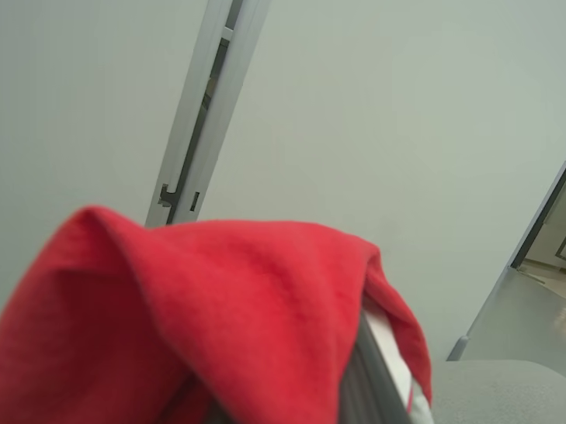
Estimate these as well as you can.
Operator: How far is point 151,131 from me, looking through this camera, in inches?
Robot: 23.1
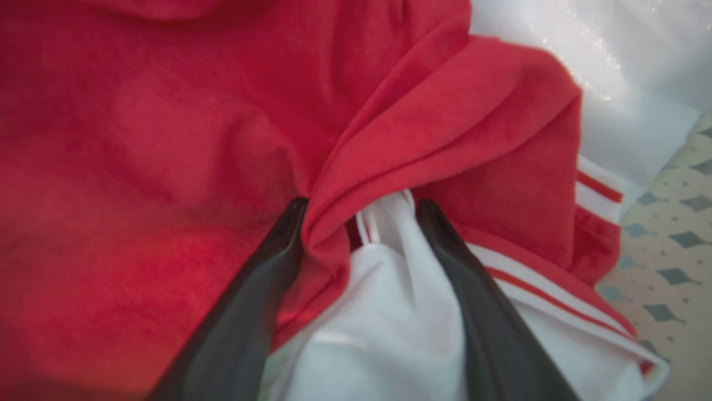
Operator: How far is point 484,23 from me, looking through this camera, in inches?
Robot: 4.2
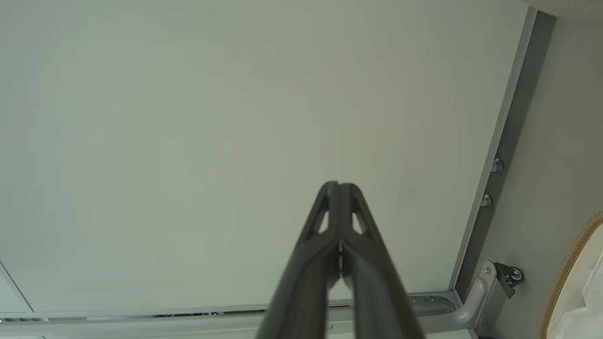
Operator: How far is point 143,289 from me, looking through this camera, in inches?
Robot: 34.8
